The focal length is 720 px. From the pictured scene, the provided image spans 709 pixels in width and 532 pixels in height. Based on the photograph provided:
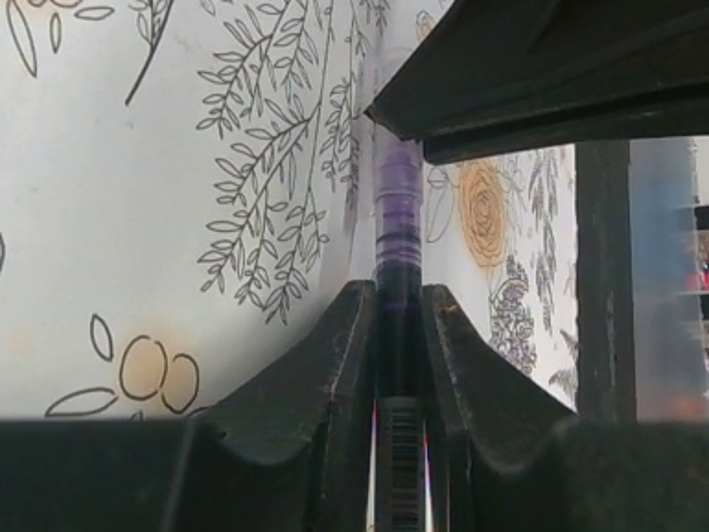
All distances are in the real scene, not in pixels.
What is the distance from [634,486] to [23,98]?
3.63 inches

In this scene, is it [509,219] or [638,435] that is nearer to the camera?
[638,435]

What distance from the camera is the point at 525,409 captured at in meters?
0.082

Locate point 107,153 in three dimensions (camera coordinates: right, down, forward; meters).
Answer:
(-0.036, -0.017, 0.108)

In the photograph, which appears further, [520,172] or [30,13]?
[520,172]

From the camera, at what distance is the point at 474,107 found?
0.144 m

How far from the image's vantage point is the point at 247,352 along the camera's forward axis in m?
0.132

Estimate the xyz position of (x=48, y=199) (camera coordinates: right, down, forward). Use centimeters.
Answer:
(-4.1, -0.9, 10.0)

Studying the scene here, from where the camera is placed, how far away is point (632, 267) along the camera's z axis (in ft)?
1.462

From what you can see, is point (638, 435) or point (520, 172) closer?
point (638, 435)

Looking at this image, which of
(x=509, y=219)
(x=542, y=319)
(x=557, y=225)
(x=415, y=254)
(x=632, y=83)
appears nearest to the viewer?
(x=632, y=83)

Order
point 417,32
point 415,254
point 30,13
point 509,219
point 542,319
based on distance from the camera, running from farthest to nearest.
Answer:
1. point 542,319
2. point 509,219
3. point 417,32
4. point 415,254
5. point 30,13

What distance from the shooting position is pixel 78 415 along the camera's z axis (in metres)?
0.102

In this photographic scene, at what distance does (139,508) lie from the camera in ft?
0.108

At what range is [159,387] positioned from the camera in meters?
0.114

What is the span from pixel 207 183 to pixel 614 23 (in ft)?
0.263

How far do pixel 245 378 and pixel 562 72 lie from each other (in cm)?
8.0

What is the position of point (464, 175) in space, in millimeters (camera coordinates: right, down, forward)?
(35, -28, 224)

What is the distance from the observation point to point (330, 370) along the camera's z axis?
9.6 cm

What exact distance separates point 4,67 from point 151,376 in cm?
4.9

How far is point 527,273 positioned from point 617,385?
0.144m

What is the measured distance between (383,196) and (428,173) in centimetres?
4.9

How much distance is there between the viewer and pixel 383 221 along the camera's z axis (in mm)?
154
